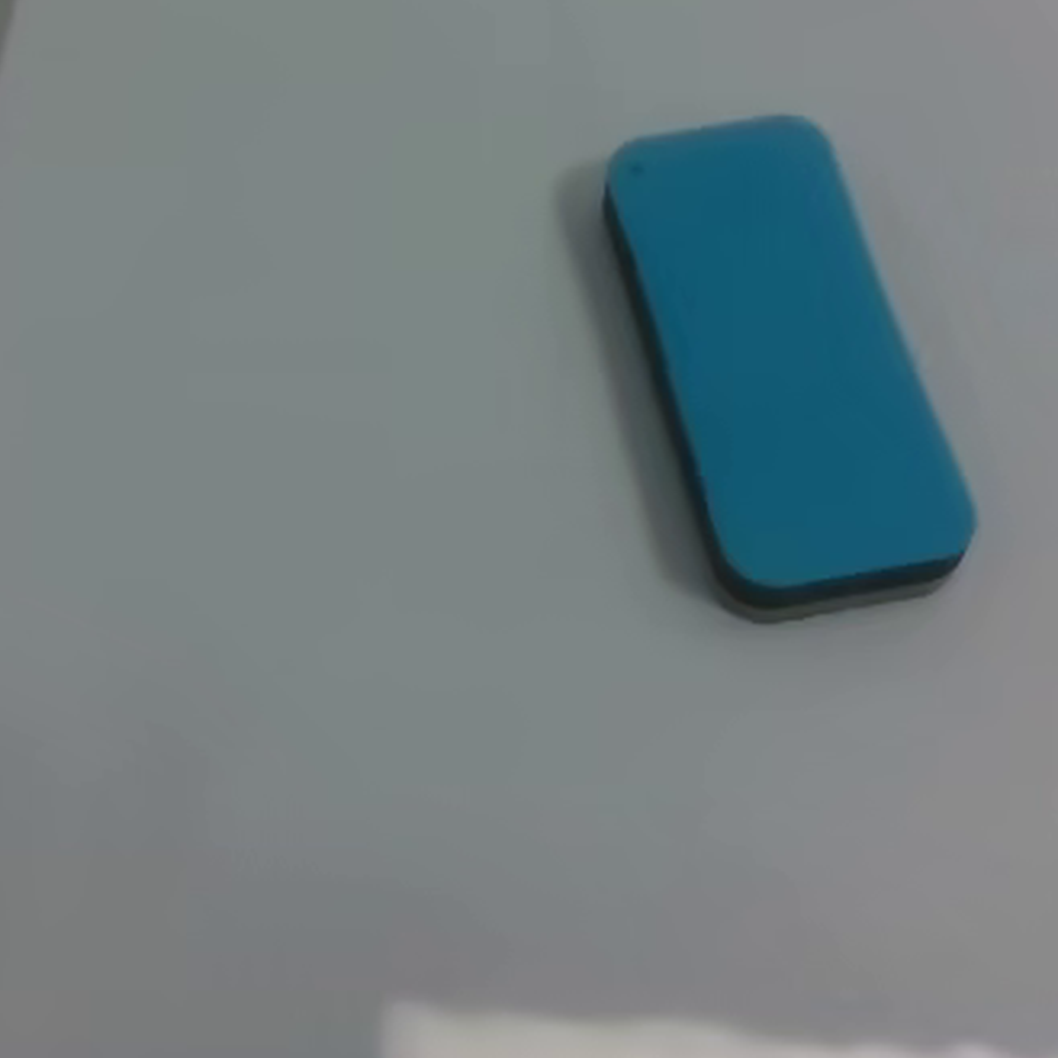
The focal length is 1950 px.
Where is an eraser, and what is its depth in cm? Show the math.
Pixel: (779, 358)
Edges: (717, 128), (861, 602)
Size in the image = √((861 - 717)² + (602 - 128)²) = 495 px
Actual size ≈ 10.8 cm
Depth = focal length · actual size / size in the image = 1950 · 10.8 / 495 = 42.5 cm
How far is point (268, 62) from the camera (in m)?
0.457
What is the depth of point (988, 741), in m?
0.373
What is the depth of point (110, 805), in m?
0.372
